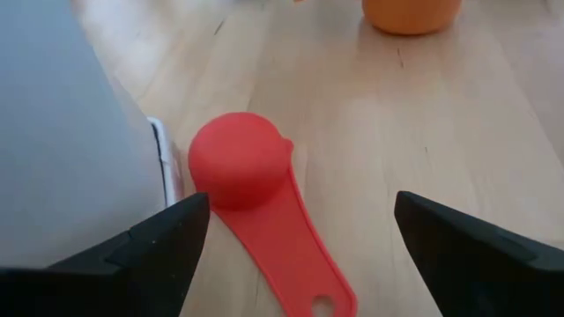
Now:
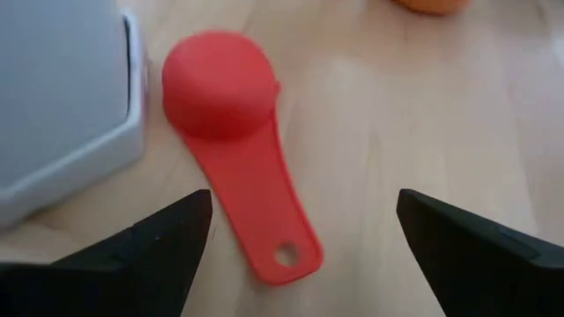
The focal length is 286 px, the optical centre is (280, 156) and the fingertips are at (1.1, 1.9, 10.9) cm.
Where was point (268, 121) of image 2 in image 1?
[286, 179]
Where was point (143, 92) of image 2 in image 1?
[176, 181]
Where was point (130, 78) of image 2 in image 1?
[164, 173]
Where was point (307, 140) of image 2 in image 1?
[325, 190]
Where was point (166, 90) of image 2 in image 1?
[193, 178]
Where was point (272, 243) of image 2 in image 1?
[308, 299]
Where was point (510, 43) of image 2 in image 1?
[514, 38]
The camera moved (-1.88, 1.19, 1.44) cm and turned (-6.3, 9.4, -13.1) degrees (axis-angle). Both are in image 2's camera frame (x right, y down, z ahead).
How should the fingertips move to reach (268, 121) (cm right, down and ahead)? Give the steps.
In image 1: (286, 179)
Lens distortion: small
Corrected for the turn = (286, 179) rotated by (6.3, -9.4, 13.1) degrees = (237, 143)
Disparity in x = 237 - 268 = -31 px
Pixels from centre = 237 - 280 = -43 px
Depth = (focal length * move right - pixels from centre * move ahead) / disparity = (286 * (-1.88) - (-43) * 1.44) / (-31) = (-537.68 - (-61.92)) / (-31) = -475.76 / (-31) = 15.3 cm
Right of the camera = (x - centre x) * depth / focal length = (268 - 280) * 15.3 / 286 = -0.6 cm
Down from the camera = (y - centre y) * depth / focal length = (121 - 156) * 15.3 / 286 = -1.9 cm
From the fingertips = (right, down, depth) - fingertips = (-0.6, -1.9, 15.3) - (1.1, 1.9, 10.9) = (-1.7, -3.8, 4.4) cm
If I closed now, would that point be between the fingertips? no
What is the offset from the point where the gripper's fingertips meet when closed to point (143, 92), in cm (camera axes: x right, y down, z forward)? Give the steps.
In image 1: (176, 181)
Lens distortion: small
Corrected for the turn = (176, 181) rotated by (6.3, -9.4, 13.1) degrees = (120, 119)
Disparity in y = 119 - 92 = 27 px
Pixels from centre = 119 - 156 = -37 px
Depth = (focal length * move down - pixels from centre * move ahead) / disparity = (286 * 1.19 - (-37) * 1.44) / 27 = (340.34 - (-53.28)) / 27 = 393.62 / 27 = 14.6 cm
Right of the camera = (x - centre x) * depth / focal length = (143 - 280) * 14.6 / 286 = -7.0 cm
Down from the camera = (y - centre y) * depth / focal length = (92 - 156) * 14.6 / 286 = -3.3 cm
From the fingertips = (right, down, depth) - fingertips = (-7.0, -3.3, 14.6) - (1.1, 1.9, 10.9) = (-8.1, -5.2, 3.7) cm
If I closed now, would that point be between the fingertips? no
